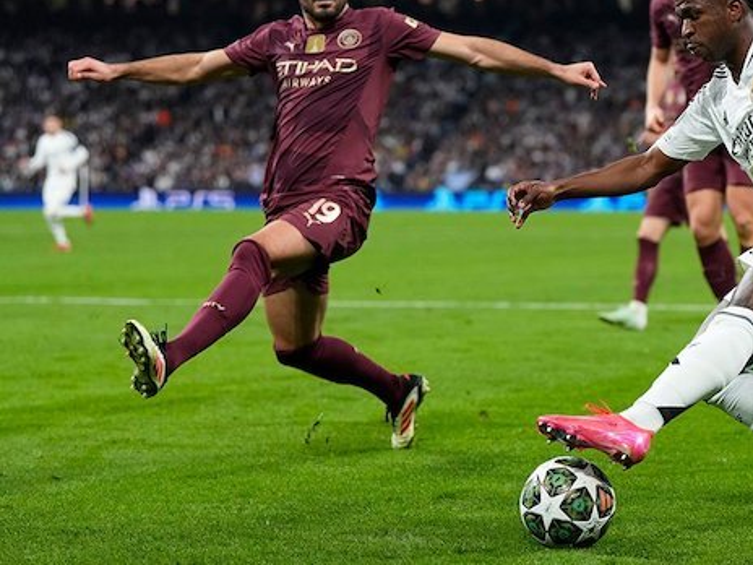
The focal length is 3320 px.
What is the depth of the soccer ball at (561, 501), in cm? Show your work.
Edge pixels: (518, 501), (616, 501)
Real span: about 30.3 cm
Apparent span = 616 - 518 = 98 px
Distance from the camera = focal length * real span / apparent span = 3320 * 30.3 / 98 = 1026.5 cm
